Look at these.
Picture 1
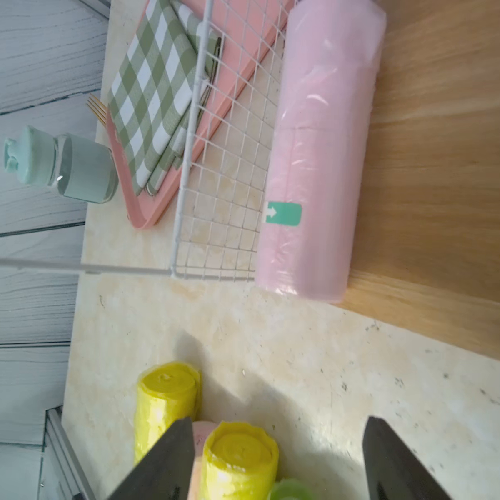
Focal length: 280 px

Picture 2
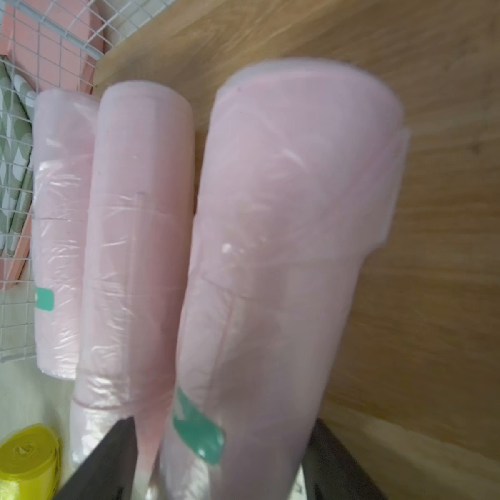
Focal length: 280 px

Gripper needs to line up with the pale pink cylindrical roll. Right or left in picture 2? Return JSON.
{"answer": "left"}
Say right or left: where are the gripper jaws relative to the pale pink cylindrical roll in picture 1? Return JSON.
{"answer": "left"}
